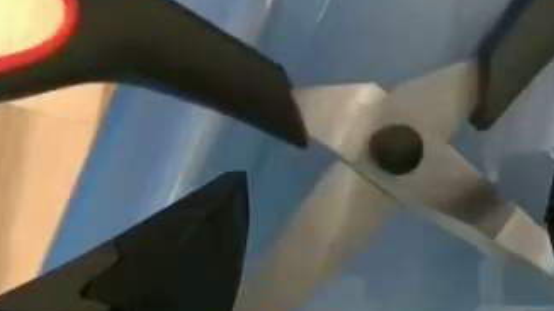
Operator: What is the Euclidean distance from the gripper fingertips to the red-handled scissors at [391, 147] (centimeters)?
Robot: 1.1 cm
